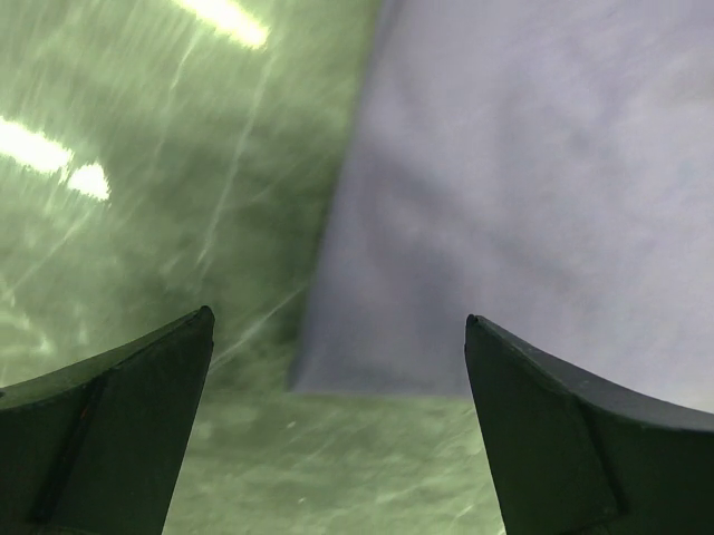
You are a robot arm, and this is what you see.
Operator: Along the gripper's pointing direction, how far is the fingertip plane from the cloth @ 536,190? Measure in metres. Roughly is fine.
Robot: 0.05 metres
